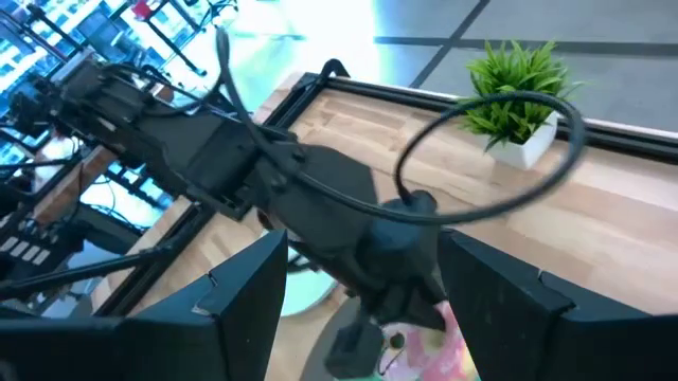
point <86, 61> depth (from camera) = 32 centimeters.
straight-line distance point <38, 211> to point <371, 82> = 152 centimeters.
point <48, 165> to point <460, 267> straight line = 201 centimeters.
